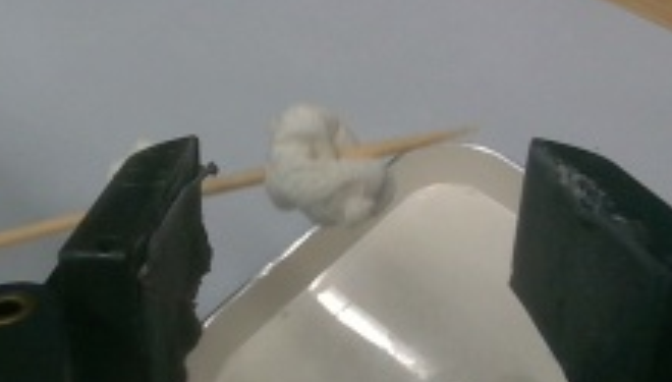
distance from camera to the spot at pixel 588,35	13.1 inches.
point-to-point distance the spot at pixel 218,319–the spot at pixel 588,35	9.1 inches.
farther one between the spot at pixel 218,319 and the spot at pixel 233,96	The spot at pixel 233,96.
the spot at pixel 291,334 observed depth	9.0 inches.
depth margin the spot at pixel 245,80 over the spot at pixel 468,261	2.4 inches.
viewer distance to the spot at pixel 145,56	12.6 inches.
